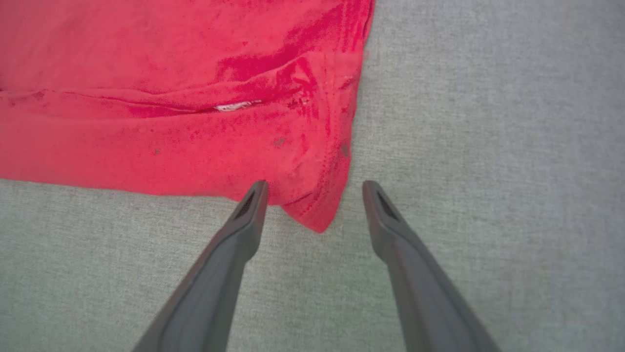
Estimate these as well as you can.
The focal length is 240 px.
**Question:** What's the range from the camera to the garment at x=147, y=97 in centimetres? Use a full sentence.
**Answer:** The camera is separated from the garment at x=147, y=97 by 14.7 centimeters.

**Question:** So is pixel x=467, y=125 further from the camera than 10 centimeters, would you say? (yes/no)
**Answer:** yes

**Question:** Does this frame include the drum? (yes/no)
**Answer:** no

